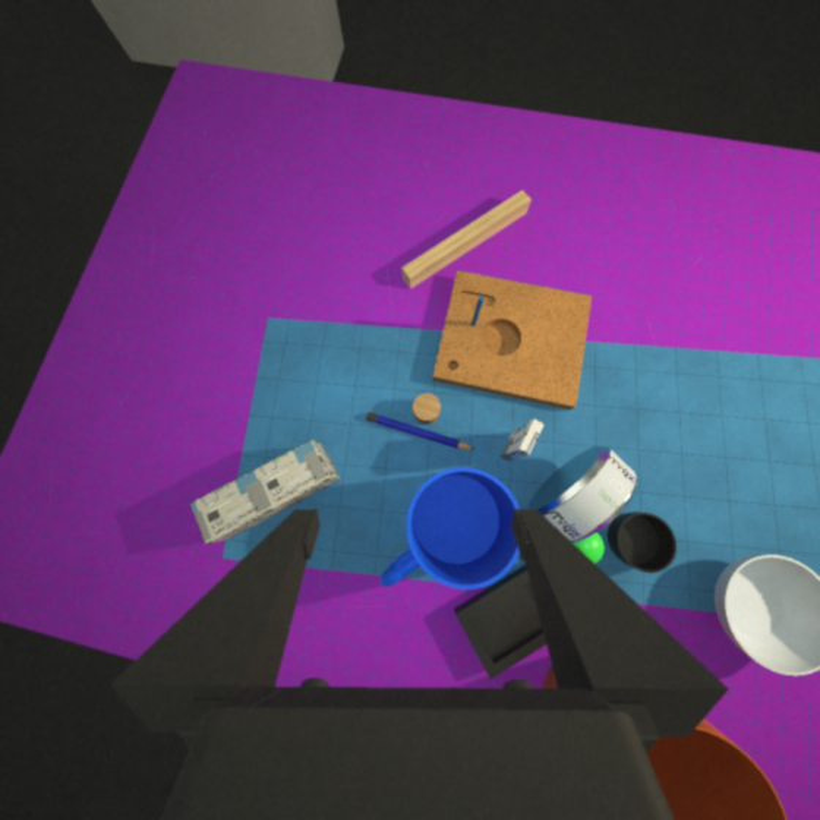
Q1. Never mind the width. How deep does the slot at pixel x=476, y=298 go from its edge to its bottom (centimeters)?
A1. Approx. 0.4 cm.

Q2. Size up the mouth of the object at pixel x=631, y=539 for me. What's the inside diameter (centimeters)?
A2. Approx. 4.5 cm.

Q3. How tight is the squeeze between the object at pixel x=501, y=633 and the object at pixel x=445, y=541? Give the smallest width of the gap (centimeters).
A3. Approx. 2.3 cm.

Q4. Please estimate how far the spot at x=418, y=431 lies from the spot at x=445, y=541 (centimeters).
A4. Approx. 10.4 cm.

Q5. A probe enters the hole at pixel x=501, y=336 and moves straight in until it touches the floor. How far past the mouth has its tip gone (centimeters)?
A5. Approx. 1.2 cm.

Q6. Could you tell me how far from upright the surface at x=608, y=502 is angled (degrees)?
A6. Approx. 87 deg.

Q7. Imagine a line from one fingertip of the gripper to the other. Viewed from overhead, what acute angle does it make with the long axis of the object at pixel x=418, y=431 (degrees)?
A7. Approx. 18 deg.

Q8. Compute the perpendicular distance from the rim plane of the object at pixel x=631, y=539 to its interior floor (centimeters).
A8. Approx. 2.0 cm.

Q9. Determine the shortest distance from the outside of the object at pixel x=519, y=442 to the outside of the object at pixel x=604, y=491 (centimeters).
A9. Approx. 3.6 cm.

